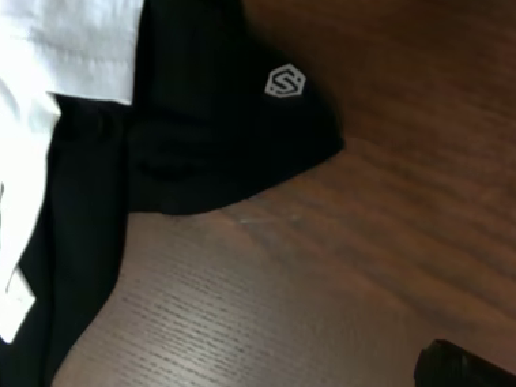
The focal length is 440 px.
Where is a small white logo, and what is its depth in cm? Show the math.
Position in the image: (285, 83)
Endpoints: (267, 81), (305, 81)
Apparent size = 305 − 267 = 38 px
Real size ≈ 1.8 cm
Depth = focal length × real size / apparent size = 440 × 1.8 / 38 = 20.8 cm
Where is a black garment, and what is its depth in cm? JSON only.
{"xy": [176, 154], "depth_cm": 21.3}
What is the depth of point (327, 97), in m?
0.217
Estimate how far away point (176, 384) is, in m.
0.239
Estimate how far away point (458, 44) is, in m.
0.206
